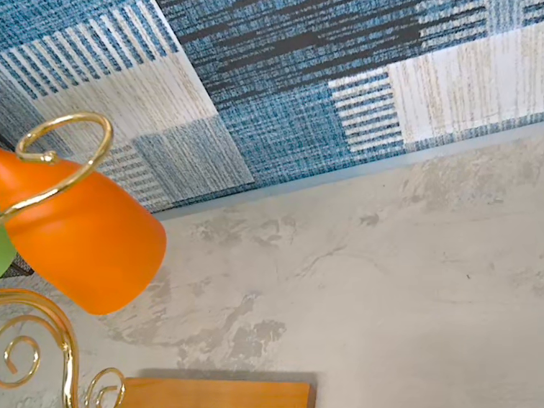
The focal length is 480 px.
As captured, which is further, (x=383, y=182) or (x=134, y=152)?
(x=134, y=152)

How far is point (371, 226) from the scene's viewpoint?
547mm

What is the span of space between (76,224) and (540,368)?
377 millimetres

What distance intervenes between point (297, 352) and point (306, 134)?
26.2 centimetres

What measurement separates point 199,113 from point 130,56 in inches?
3.80

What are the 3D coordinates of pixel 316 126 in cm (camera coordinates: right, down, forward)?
(5.9, -9.0, 61.4)

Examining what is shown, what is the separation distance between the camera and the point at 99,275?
0.35m

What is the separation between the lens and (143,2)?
20.76 inches

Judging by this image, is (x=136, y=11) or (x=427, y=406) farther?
(x=136, y=11)

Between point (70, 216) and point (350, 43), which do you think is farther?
point (350, 43)

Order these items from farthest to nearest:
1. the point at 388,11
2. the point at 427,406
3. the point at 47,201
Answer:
1. the point at 388,11
2. the point at 427,406
3. the point at 47,201

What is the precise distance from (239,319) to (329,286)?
4.24 inches

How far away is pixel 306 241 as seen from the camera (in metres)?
0.57

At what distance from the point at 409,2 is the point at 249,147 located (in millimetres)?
259

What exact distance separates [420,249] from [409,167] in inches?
4.47

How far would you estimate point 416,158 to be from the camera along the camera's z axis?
0.60m

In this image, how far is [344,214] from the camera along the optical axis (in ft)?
1.88

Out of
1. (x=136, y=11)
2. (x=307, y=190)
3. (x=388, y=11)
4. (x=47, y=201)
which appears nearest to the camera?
(x=47, y=201)

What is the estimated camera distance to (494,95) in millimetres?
553

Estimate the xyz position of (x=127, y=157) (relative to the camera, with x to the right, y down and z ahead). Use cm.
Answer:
(-19.1, -5.6, 68.3)

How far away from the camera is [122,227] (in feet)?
1.17

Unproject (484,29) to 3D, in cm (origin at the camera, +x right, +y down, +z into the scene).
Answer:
(22.6, -17.1, 50.1)

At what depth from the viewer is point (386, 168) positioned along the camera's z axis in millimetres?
610
